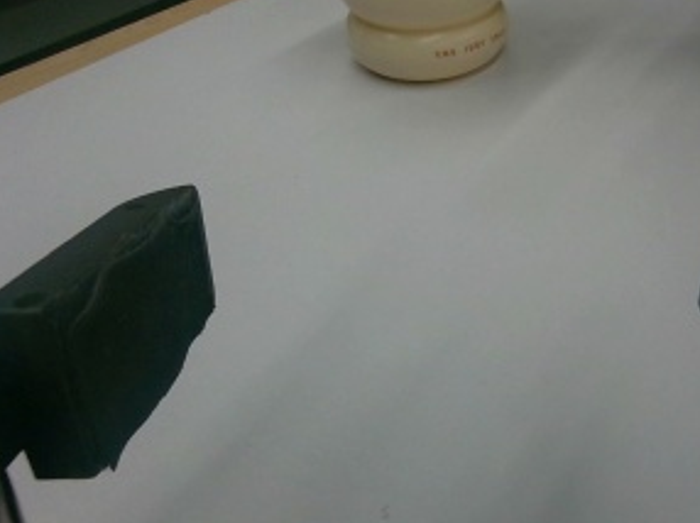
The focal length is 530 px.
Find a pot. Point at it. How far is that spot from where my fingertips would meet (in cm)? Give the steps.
Where the fingertips would meet: at (466, 241), depth: about 11.2 cm
Pot: at (427, 18), depth: about 29.1 cm
Forward = object depth - fingertip depth = 29.1 - 11.2 = 17.9 cm
Right of the fingertips: about -0.5 cm
Down from the fingertips: about -12.0 cm
Distance = sqrt(forward^2 + right^2 + down^2) = sqrt(17.9^2 + (-0.5)^2 + (-12.0)^2) = 21.6 cm
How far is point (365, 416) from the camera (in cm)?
17.1
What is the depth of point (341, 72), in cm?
34.6
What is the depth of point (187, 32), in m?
0.41
